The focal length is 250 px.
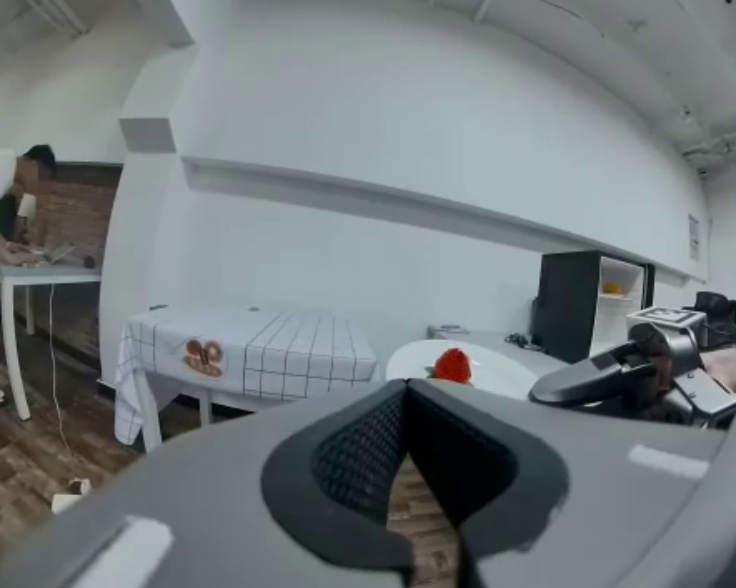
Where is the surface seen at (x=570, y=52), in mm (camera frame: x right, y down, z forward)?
(1556, -1936, 1046)

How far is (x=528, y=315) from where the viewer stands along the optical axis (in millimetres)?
1323

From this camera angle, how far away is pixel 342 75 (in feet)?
3.703

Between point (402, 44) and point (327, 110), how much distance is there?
698 mm

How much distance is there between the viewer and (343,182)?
47.73 inches

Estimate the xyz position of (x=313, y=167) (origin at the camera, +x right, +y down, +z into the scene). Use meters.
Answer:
(-0.288, -0.626, 1.170)

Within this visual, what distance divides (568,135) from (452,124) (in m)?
0.951

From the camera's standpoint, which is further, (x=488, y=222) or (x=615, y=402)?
(x=488, y=222)

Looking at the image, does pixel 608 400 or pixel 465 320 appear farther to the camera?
pixel 465 320

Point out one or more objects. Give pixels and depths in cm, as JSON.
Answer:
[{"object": "plate", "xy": [488, 365], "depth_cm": 23.6}]

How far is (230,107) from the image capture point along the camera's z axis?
3.682 ft

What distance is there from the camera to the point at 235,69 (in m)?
1.096

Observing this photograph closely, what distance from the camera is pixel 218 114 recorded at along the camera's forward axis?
1.121 metres

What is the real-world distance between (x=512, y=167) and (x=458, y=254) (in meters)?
0.636

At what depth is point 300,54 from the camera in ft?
3.631

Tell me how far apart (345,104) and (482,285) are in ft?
4.149

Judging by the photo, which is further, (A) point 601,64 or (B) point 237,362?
(A) point 601,64

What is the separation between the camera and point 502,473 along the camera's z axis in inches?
2.32
